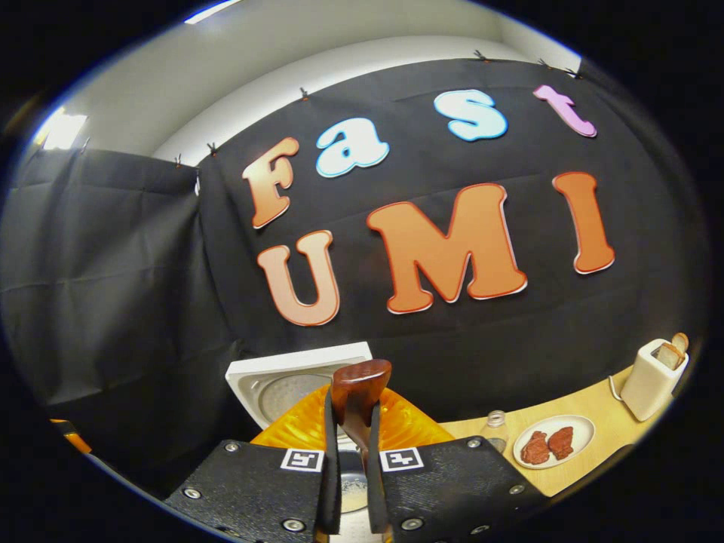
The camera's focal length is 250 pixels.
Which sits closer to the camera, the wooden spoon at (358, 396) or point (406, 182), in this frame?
the wooden spoon at (358, 396)
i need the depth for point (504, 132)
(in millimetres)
481 mm
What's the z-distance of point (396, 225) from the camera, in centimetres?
60.2 cm
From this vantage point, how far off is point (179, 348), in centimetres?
61.7 cm
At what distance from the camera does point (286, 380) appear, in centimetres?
30.0 cm
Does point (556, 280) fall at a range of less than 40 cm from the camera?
no
